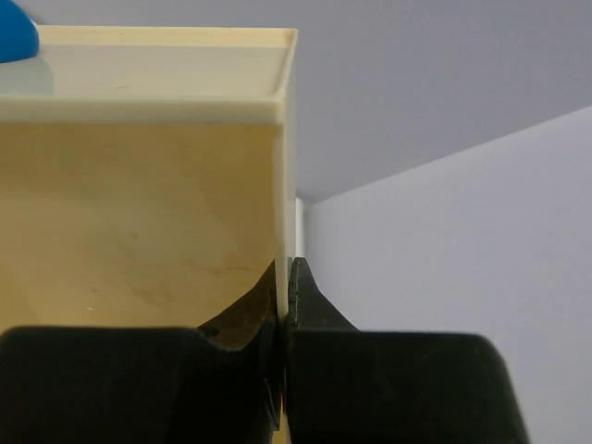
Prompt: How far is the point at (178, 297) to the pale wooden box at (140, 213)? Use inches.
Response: 1.9 inches

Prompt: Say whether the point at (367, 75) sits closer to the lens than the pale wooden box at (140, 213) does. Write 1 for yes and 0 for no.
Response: 0

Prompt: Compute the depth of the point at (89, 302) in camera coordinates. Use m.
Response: 0.185 metres

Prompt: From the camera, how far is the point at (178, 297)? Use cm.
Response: 18.6 centimetres

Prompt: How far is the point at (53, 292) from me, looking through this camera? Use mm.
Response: 181 millimetres

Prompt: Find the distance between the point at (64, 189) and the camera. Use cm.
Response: 15.7 centimetres

